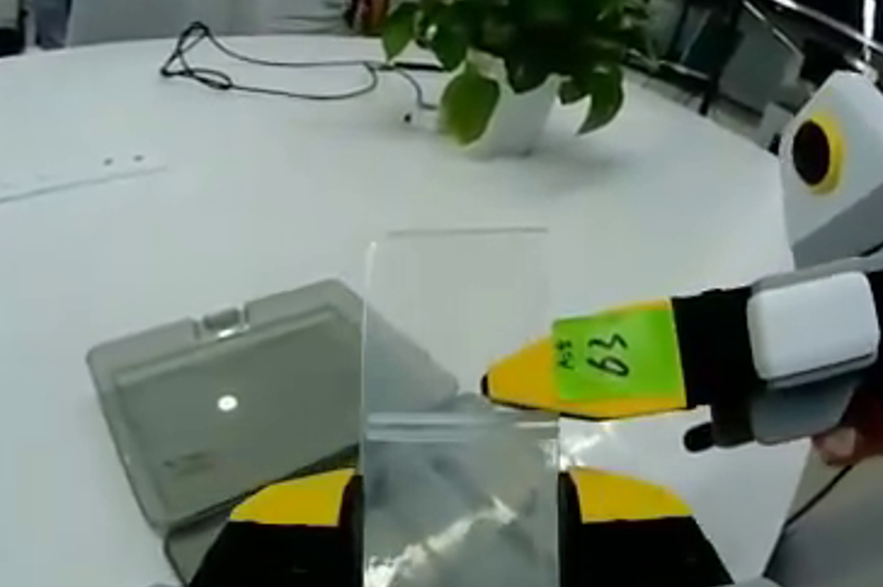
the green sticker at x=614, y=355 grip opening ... 2cm
